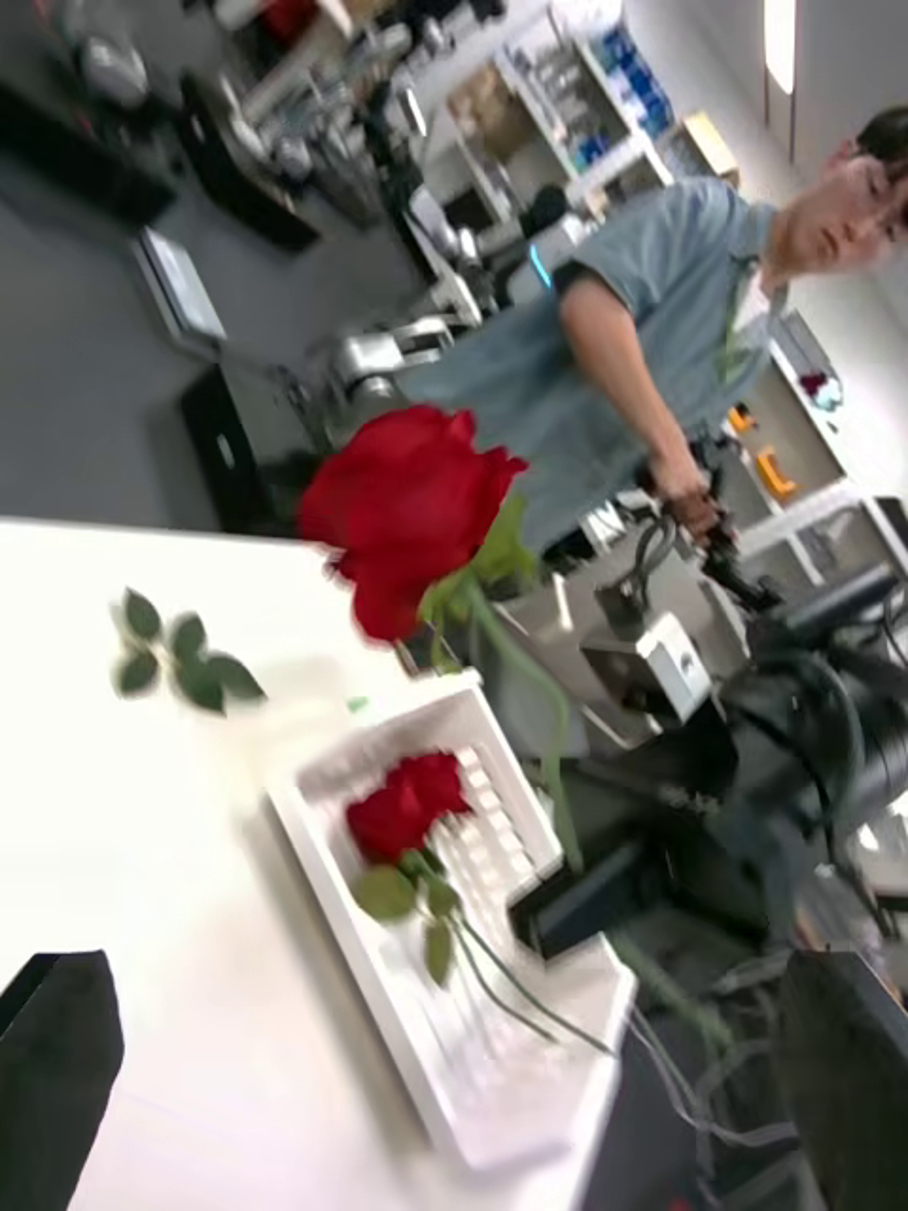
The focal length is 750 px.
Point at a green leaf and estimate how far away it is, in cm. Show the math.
Location: (383, 894)
Edges: (369, 914), (403, 874)
Apparent size = √((403 - 369)² + (914 - 874)²) = 52 px
Actual size ≈ 4.4 cm
Distance from the camera = focal length · actual size / apparent size = 750 · 4.4 / 52 = 63.5 cm
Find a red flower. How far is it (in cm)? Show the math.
Location: (411, 797)
Edges: (358, 846), (458, 767)
Apparent size = √((458 - 358)² + (846 - 767)²) = 127 px
Actual size ≈ 12.2 cm
Distance from the camera = focal length · actual size / apparent size = 750 · 12.2 / 127 = 72.0 cm
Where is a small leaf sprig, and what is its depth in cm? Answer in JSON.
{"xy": [184, 649], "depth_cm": 62.1}
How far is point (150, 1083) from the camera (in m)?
0.427
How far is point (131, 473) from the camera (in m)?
1.909
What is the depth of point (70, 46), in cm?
218.3
